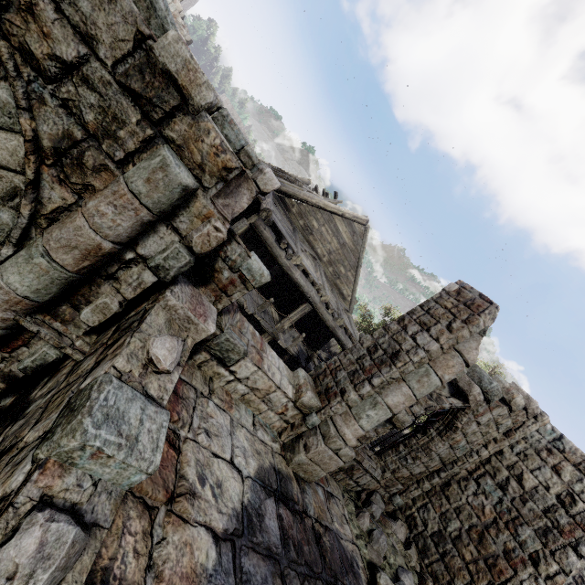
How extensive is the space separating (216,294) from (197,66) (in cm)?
281

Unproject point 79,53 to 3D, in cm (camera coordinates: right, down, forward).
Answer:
(-172, -192, 235)

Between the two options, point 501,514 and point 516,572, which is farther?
point 501,514

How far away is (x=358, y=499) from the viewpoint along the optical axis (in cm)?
836

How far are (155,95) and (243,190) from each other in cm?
121

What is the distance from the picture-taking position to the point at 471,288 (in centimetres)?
661

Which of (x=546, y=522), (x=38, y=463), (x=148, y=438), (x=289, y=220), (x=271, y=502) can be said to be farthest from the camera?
(x=289, y=220)

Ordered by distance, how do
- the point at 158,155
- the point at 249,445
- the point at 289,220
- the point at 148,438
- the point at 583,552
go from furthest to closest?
1. the point at 289,220
2. the point at 583,552
3. the point at 249,445
4. the point at 158,155
5. the point at 148,438

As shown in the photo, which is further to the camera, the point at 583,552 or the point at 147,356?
the point at 583,552

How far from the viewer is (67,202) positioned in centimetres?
281

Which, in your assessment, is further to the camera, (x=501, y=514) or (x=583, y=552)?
(x=501, y=514)

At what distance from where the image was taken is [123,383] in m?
2.63

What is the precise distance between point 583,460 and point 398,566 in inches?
220

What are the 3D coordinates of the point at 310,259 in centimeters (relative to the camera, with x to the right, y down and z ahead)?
(81, -152, 1332)

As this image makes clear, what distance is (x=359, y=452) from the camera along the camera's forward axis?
25.7 ft

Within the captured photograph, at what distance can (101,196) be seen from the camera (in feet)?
8.98

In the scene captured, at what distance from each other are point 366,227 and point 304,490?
1127cm

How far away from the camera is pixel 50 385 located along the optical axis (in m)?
3.26

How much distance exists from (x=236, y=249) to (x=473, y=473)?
9.81 metres

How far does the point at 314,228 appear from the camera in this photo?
1353 centimetres

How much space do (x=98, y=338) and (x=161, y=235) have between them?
1649 mm

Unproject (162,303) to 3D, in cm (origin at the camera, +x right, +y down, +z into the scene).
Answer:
(-152, 12, 341)

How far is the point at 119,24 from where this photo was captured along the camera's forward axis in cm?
232
